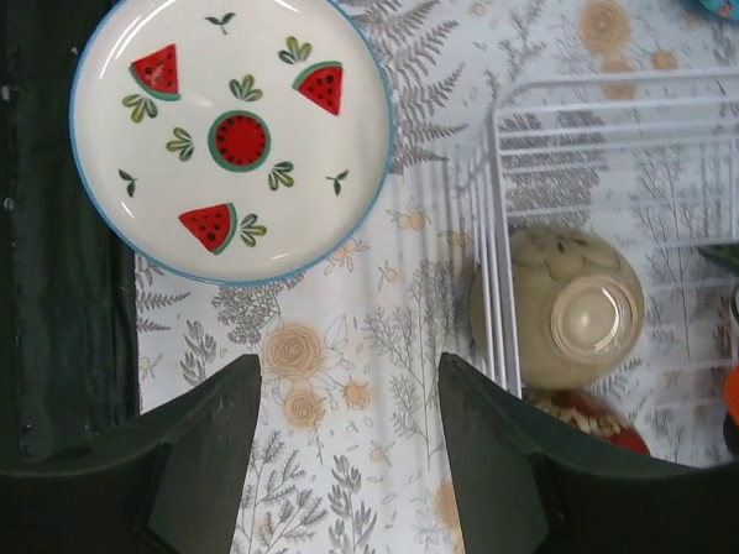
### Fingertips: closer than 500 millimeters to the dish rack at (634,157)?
yes

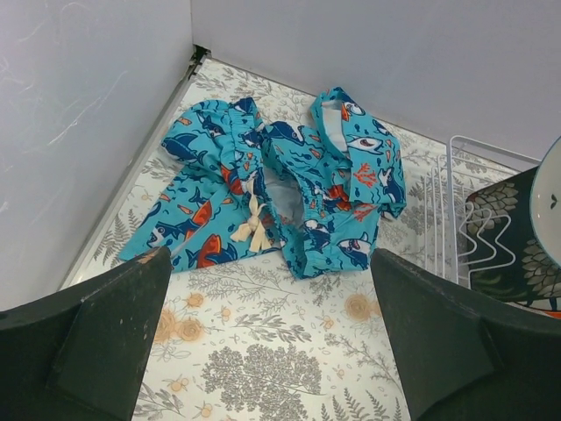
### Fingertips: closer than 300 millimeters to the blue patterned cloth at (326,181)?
no

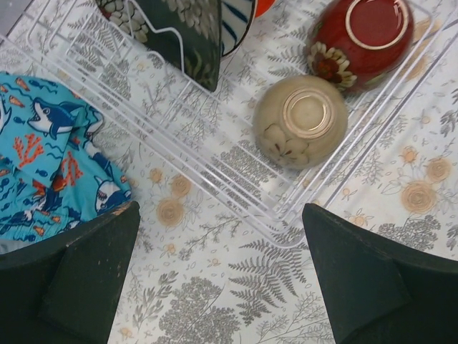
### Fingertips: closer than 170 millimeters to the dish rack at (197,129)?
no

